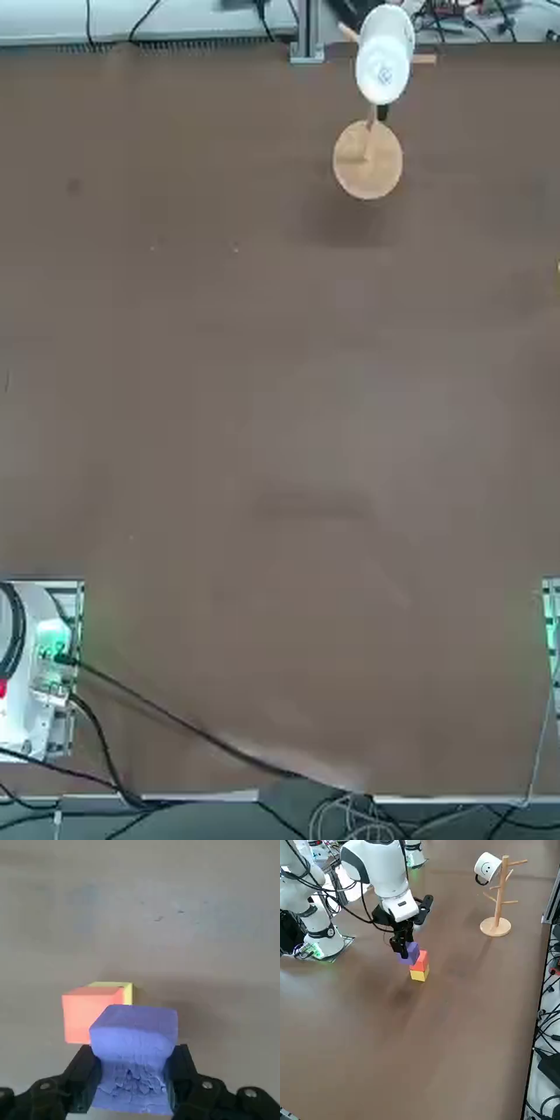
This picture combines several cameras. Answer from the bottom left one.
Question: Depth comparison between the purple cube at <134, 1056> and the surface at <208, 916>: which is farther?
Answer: the surface at <208, 916>

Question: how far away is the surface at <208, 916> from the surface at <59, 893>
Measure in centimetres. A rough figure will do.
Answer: 24 centimetres

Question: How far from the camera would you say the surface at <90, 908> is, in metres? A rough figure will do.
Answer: 0.37 metres

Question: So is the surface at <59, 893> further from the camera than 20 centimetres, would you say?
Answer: yep

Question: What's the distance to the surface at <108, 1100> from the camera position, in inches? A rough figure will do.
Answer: 5 inches

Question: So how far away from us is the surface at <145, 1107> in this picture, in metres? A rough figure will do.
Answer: 0.13 metres

